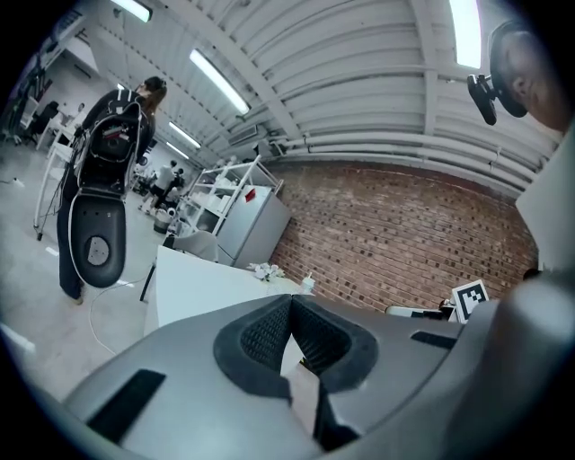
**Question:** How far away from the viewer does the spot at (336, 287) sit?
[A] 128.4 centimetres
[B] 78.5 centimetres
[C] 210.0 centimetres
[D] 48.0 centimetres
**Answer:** [A] 128.4 centimetres

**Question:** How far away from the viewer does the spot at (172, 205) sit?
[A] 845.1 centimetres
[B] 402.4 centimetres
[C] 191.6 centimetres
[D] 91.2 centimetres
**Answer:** [B] 402.4 centimetres

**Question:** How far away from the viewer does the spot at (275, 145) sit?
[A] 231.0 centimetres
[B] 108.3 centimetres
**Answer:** [A] 231.0 centimetres

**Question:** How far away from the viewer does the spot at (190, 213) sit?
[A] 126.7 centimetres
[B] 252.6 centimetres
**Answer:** [B] 252.6 centimetres

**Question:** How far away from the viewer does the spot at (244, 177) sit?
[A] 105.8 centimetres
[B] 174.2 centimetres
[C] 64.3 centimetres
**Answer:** [B] 174.2 centimetres

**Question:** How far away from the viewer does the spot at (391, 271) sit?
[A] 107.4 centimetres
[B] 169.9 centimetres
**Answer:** [A] 107.4 centimetres

